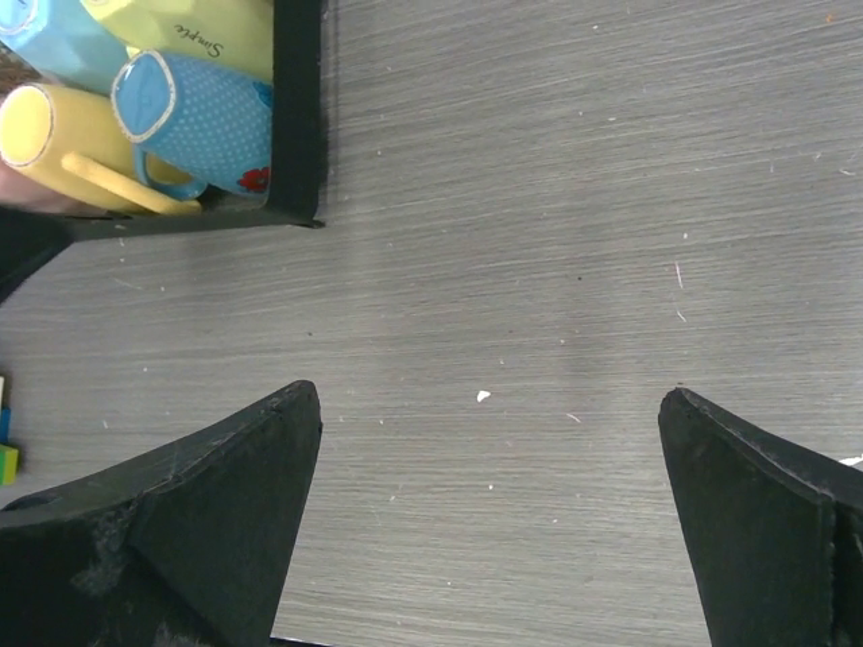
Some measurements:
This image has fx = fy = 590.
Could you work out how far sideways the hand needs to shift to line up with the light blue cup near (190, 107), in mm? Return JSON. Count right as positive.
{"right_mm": -178}
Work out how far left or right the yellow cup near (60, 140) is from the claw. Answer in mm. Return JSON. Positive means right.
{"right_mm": -280}
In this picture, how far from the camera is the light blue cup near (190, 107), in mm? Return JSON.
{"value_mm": 340}
